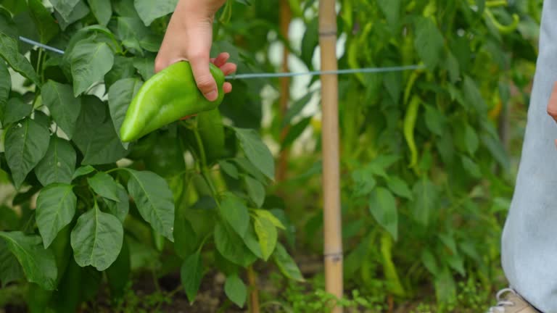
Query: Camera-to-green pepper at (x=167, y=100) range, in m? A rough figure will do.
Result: 1.3 m.
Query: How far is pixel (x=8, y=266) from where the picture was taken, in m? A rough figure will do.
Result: 1.4 m.
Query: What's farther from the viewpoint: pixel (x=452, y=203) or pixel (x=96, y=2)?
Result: Pixel (x=452, y=203).
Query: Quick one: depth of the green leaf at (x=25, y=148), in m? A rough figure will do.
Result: 1.3 m.
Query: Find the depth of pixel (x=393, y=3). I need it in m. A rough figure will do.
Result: 1.5 m.
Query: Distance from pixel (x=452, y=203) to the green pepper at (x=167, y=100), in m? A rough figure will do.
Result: 0.7 m.
